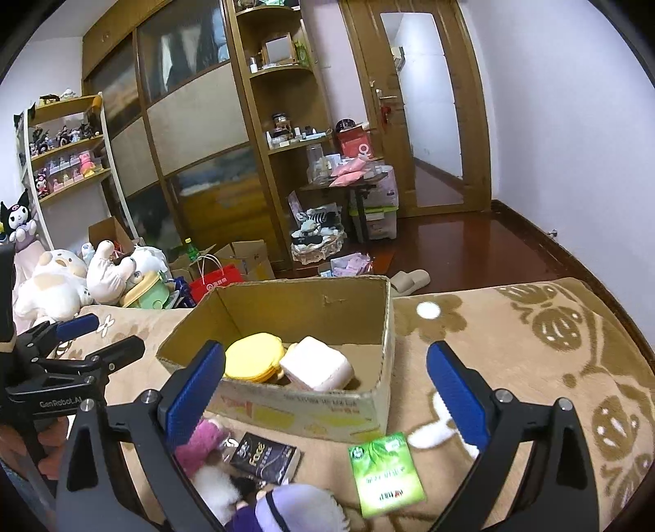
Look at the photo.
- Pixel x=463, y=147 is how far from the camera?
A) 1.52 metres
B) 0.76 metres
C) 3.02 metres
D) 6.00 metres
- A
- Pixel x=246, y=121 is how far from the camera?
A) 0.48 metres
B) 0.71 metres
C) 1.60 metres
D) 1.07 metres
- D
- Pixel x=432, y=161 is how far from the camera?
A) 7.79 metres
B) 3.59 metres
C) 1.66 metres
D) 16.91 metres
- C
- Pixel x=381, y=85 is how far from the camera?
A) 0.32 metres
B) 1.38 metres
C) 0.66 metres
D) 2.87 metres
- B
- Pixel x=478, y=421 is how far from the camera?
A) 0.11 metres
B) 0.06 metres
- B
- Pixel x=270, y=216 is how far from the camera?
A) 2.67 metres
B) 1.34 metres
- B
